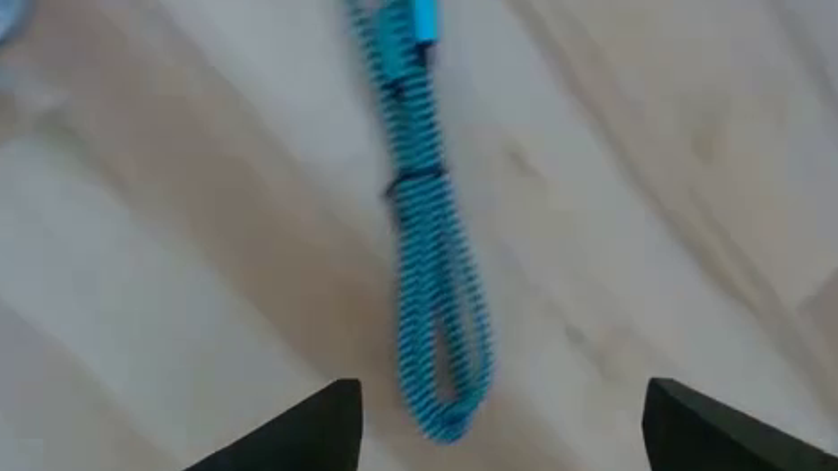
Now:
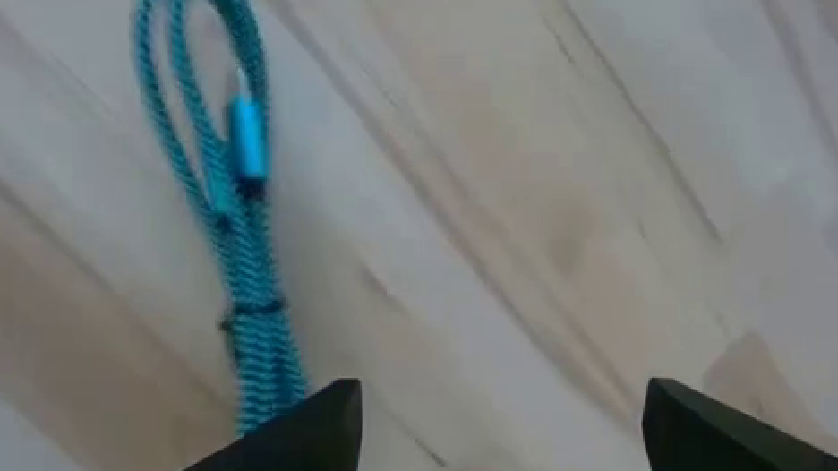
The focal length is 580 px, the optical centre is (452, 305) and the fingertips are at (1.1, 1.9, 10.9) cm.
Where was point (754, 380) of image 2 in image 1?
out of view
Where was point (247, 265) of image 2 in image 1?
[413, 130]
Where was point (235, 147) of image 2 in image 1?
[412, 6]
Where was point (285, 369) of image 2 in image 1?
[444, 238]
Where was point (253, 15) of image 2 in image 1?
out of view
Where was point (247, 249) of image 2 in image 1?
[414, 113]
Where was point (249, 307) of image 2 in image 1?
[414, 171]
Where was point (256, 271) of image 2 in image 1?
[421, 135]
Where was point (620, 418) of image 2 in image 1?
[754, 310]
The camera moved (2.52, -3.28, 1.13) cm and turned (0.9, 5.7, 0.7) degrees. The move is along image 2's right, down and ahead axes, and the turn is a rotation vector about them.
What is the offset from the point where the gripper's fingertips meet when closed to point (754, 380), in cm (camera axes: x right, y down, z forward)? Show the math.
Match in image 1: out of view, so can't triangulate
Estimated depth ≈ 20.5 cm
Right of the camera = (x − centre x) × depth / focal length = (754 − 452) × 20.5 / 580 = 10.7 cm
Down from the camera = (y − centre y) × depth / focal length = (380 − 305) × 20.5 / 580 = 2.7 cm
From the fingertips = (right, down, depth) − fingertips = (10.7, 2.7, 20.5) − (1.1, 1.9, 10.9) = (9.6, 0.8, 9.6) cm
Is that point where the fingertips would close? no
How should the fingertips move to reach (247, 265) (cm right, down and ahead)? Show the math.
Match in image 1: (413, 130)
Lens distortion: small
Without the rotation = (413, 130) rotated by (-0.9, -5.7, -0.7) degrees = (353, 139)
Parallax in y = 139 − 265 = -126 px
Pixels from centre = 139 − 305 = -166 px
Depth = (focal length × move down − pixels from centre × move ahead) / parallax = (580 × (-3.28) − (-166) × 1.13) / (-126) = (-1902.4 − (-187.58)) / (-126) = -1714.82 / (-126) = 13.6 cm
Right of the camera = (x − centre x) × depth / focal length = (247 − 452) × 13.6 / 580 = -4.8 cm
Down from the camera = (y − centre y) × depth / focal length = (265 − 305) × 13.6 / 580 = -0.9 cm
From the fingertips = (right, down, depth) − fingertips = (-4.8, -0.9, 13.6) − (1.1, 1.9, 10.9) = (-5.9, -2.8, 2.7) cm
Is that point where the fingertips would close? no
